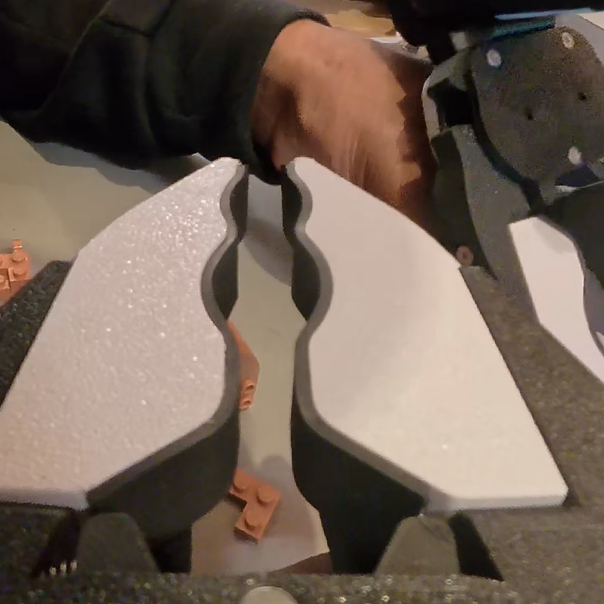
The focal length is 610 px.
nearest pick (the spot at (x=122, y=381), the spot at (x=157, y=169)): spot at (x=122, y=381)
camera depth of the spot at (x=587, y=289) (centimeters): 24
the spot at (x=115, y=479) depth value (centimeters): 7
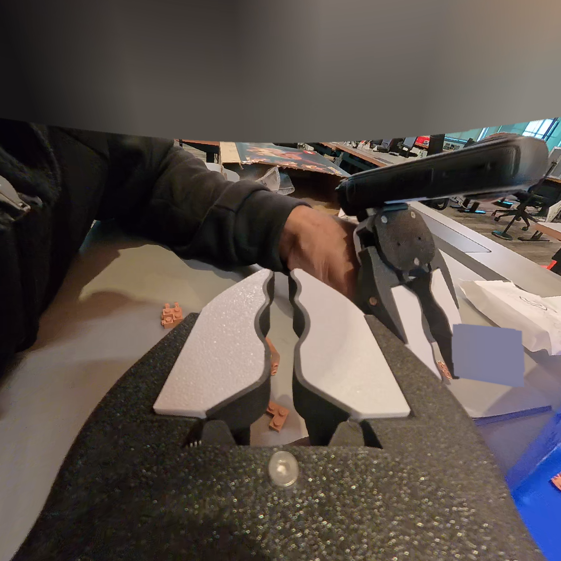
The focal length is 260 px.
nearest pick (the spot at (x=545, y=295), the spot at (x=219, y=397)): spot at (x=219, y=397)
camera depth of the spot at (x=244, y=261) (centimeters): 30
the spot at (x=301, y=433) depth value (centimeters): 17
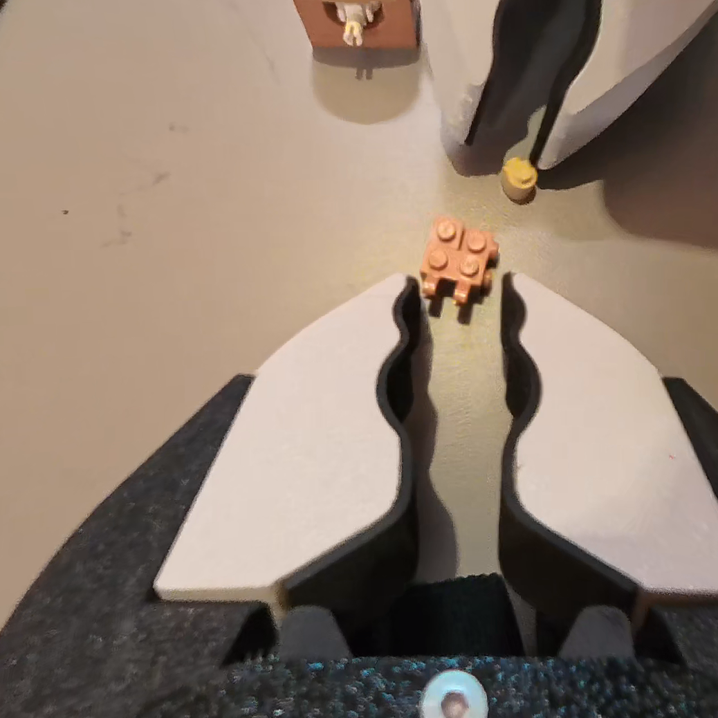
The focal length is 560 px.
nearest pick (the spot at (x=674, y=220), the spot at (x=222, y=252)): spot at (x=674, y=220)
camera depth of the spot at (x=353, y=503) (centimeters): 7
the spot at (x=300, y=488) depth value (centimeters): 8
